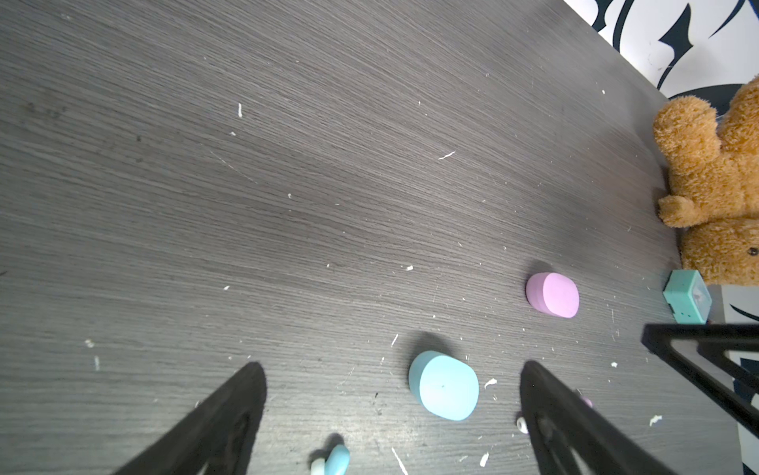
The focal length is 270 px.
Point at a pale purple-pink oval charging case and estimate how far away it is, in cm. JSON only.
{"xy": [552, 289], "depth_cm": 27.3}
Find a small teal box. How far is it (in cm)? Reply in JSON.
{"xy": [686, 292], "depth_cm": 39.8}
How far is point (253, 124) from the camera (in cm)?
19.8
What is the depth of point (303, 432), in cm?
18.2
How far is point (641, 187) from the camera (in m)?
0.445
